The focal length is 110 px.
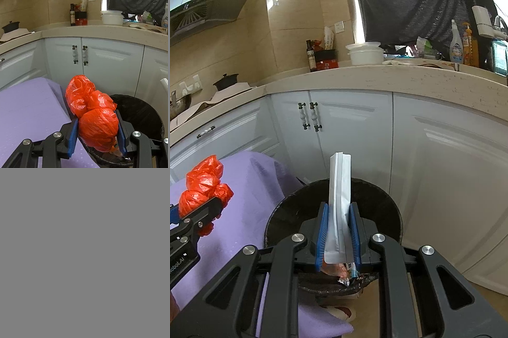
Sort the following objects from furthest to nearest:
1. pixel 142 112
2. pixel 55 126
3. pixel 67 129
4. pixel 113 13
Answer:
pixel 113 13, pixel 142 112, pixel 55 126, pixel 67 129

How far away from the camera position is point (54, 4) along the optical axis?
75.0 centimetres

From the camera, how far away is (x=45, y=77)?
0.92 metres

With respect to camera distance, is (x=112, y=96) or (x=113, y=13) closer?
(x=112, y=96)

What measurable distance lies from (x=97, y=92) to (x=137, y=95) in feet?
1.55

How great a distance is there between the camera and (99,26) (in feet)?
1.41

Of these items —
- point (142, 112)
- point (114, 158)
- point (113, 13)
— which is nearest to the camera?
point (114, 158)

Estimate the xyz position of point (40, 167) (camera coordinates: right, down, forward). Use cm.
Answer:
(-7.1, 12.3, 11.2)

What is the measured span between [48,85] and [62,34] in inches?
15.88

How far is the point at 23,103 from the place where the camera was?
0.29 m

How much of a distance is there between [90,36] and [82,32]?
5.2 centimetres

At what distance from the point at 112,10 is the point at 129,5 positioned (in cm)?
31.8

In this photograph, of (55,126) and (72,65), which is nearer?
(55,126)

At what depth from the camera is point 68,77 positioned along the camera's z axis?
799mm

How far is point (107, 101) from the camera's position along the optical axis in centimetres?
10.8

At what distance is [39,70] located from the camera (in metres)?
0.85

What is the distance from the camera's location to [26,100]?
0.972 feet

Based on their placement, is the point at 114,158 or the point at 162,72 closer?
the point at 114,158

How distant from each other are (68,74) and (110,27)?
46.6cm

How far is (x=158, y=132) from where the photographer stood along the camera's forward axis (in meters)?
0.24

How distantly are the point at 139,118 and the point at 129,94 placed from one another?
193 millimetres

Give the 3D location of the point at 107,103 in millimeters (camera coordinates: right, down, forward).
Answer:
(23, 20, 105)

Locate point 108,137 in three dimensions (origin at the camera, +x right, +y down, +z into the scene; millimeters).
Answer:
(20, 47, 83)
